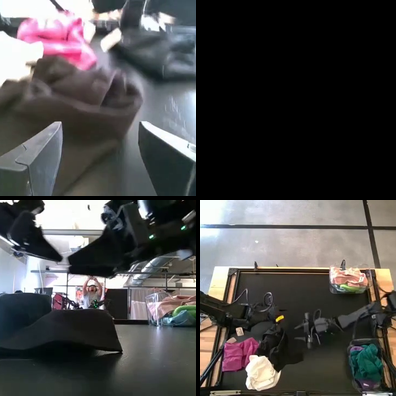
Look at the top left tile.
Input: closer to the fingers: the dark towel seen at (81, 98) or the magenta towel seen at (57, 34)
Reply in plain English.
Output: Should be the dark towel.
